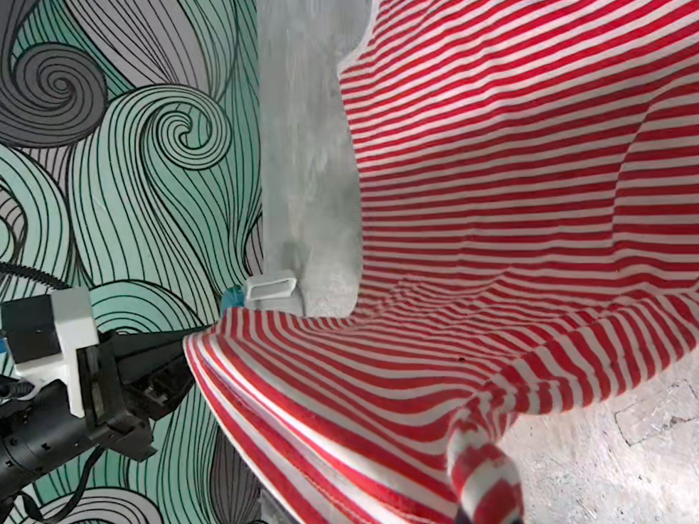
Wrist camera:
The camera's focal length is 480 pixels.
distance the spot at pixel (x=422, y=147) and the spot at pixel (x=90, y=180)
In cm, please. Number only.

53.3

How far does the spot at pixel (x=90, y=180) lie from the point of view of this shot (cm)? Number only.

76.5

quick check: the spot at pixel (x=370, y=24) or the spot at pixel (x=551, y=512) closer to cam?

spot at pixel (x=551, y=512)

